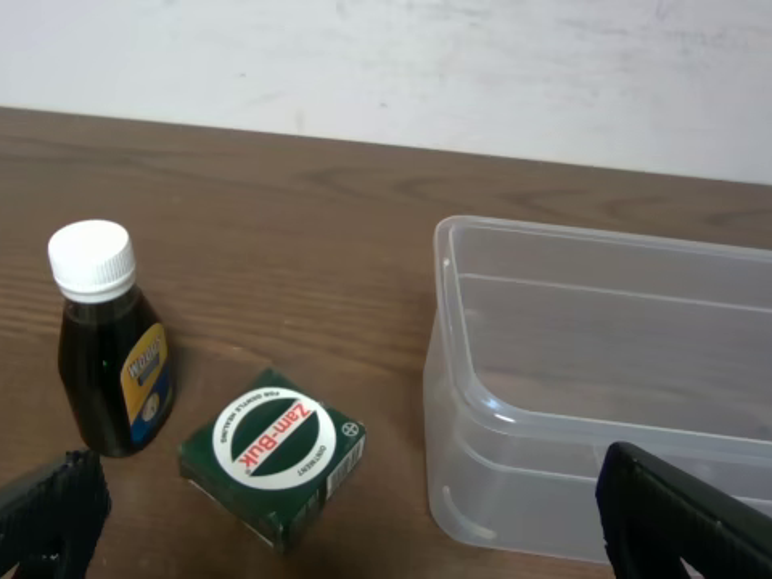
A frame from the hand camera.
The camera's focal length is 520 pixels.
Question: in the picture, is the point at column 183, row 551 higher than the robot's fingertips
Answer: No

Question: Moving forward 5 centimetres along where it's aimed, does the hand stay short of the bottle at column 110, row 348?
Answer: Yes

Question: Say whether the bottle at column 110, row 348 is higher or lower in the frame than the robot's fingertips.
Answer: Higher

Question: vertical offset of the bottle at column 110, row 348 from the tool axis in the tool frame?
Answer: Down 4.4 centimetres

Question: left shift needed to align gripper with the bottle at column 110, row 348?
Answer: Yes

